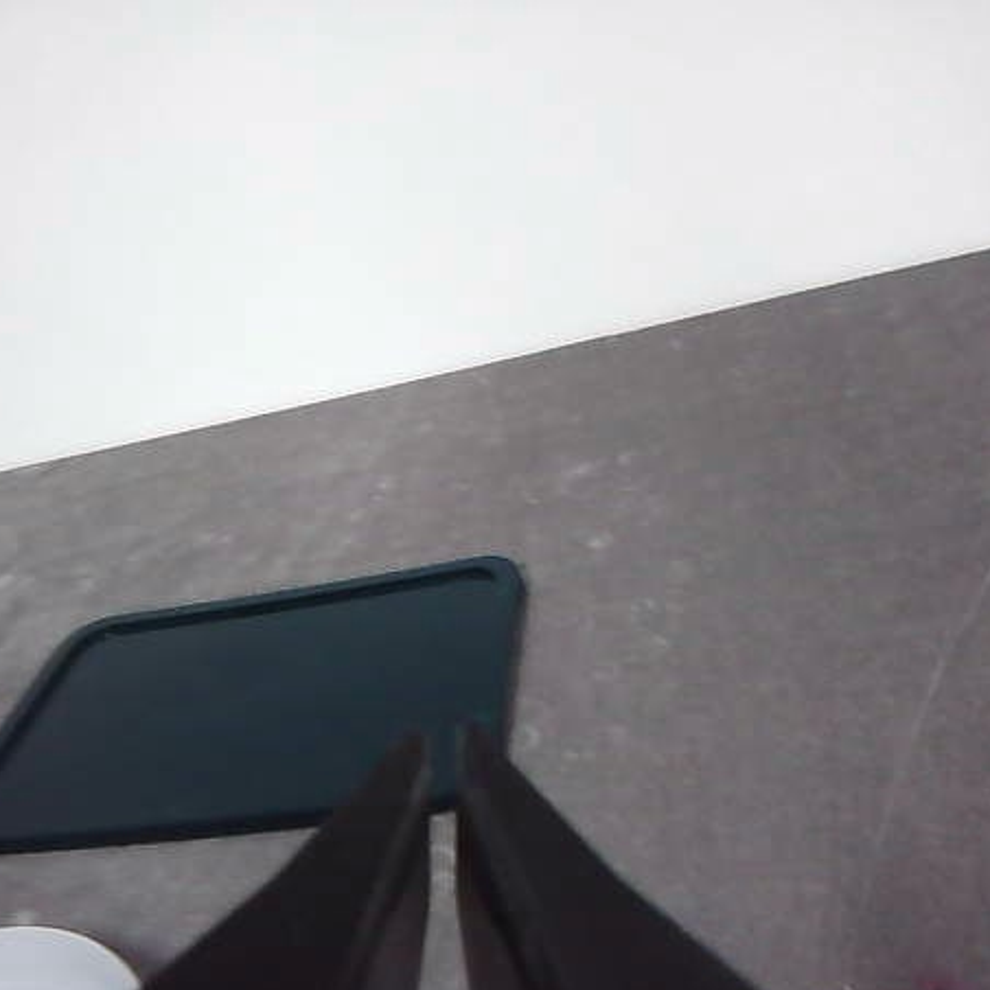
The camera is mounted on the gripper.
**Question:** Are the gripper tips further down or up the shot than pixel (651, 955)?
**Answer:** up

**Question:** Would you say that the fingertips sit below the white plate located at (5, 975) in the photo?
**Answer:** no

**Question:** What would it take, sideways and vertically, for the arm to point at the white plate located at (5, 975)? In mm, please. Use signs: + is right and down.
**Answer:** [-158, 214]

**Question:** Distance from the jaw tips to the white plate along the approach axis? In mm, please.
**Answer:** 174

